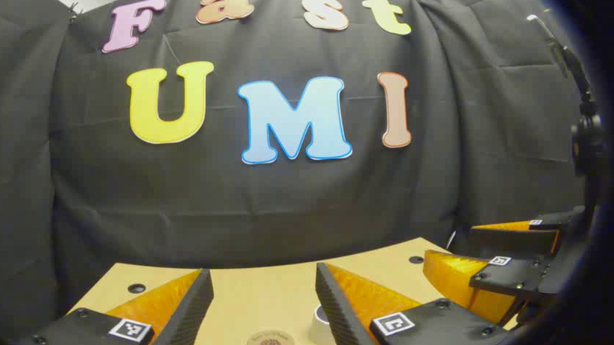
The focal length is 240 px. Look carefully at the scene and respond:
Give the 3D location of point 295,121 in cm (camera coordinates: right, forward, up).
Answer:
(-2.8, 60.1, 15.3)

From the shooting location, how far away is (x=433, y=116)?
2.274 ft

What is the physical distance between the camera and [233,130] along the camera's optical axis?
566 millimetres

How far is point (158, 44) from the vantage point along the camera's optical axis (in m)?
0.49

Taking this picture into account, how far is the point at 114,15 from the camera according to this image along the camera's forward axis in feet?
1.37

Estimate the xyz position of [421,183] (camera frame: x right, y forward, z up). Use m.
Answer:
(0.378, 0.692, -0.045)

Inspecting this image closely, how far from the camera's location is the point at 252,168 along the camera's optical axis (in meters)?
0.58

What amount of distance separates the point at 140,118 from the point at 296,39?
52.8cm

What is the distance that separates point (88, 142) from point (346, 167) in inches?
29.88

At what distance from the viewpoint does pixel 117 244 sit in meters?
0.49

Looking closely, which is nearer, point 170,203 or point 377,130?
point 170,203

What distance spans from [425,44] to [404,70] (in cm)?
21.5

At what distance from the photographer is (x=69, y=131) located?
399mm

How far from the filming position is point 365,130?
0.64 m

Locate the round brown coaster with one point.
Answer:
[271,343]

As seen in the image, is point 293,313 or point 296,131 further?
point 296,131

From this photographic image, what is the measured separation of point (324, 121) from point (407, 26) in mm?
628
